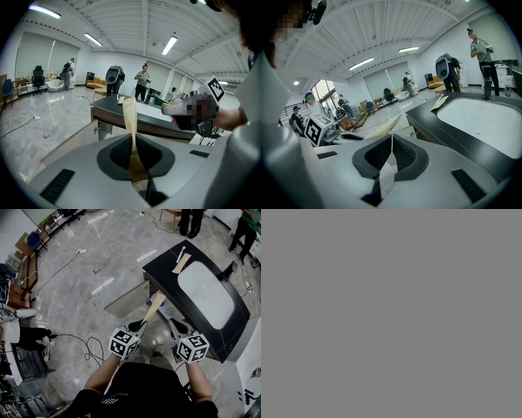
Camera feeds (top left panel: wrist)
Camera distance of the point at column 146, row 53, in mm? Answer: Approximately 2884mm.
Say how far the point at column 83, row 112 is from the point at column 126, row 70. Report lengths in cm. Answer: Looks like 325.3cm.
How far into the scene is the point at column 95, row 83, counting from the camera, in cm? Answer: 349.3cm.
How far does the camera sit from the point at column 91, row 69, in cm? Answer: Roughly 362.0cm from the viewpoint.
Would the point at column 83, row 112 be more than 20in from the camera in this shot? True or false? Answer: True
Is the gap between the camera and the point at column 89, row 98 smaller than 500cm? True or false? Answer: True
